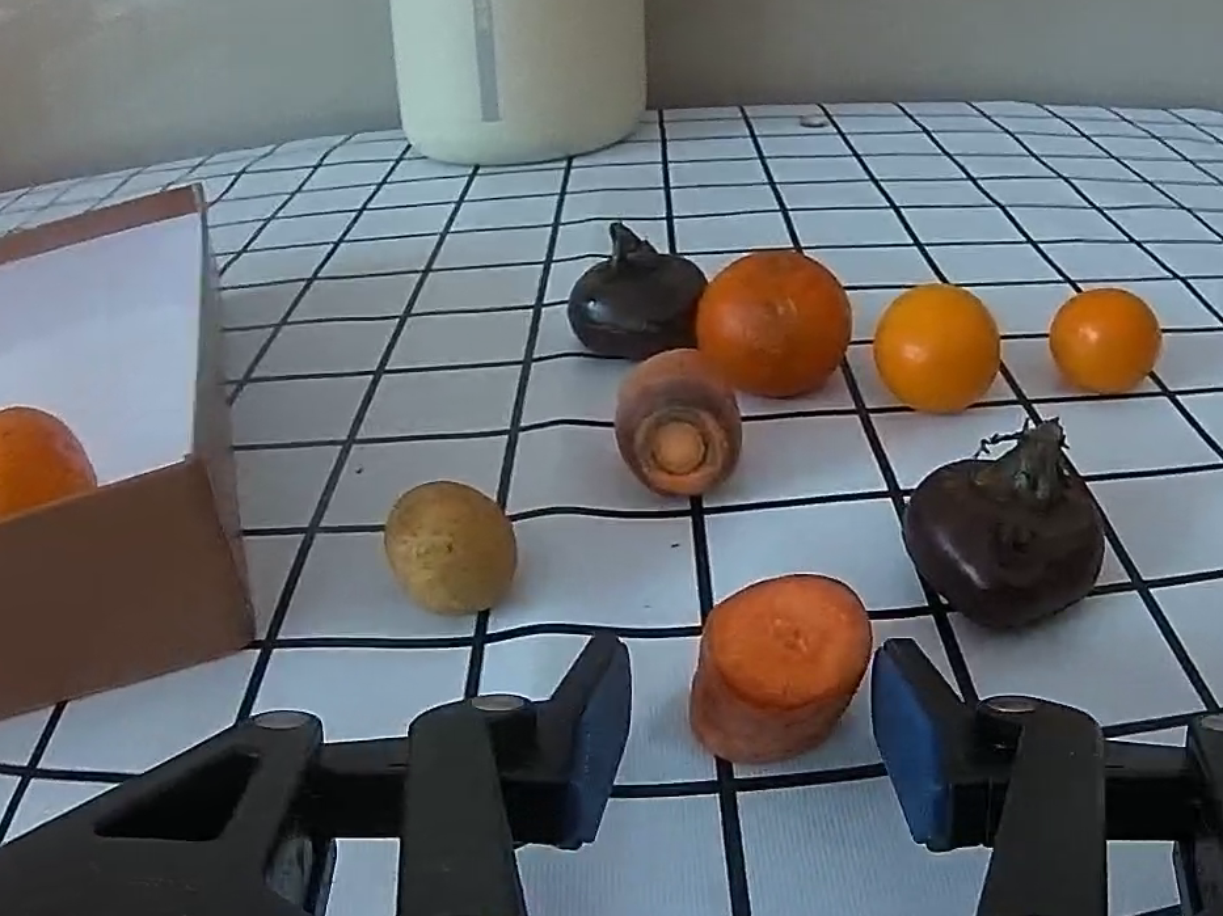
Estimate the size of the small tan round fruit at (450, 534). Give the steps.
Physical size ≈ 2.6 cm
Edge pixels: (450, 482), (450, 615)
Size in the image = 615 − 482 = 133 px
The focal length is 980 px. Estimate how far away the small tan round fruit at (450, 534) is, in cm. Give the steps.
Depth = focal length × physical size ÷ size in the image = 980 × 2.6 ÷ 133 = 19.2 cm
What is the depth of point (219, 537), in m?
0.170
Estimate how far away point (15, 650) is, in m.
0.154
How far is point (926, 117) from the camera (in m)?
0.540
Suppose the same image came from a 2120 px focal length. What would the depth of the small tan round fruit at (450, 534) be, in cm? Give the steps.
Depth = focal length × physical size ÷ size in the image = 2120 × 2.6 ÷ 133 = 41.4 cm
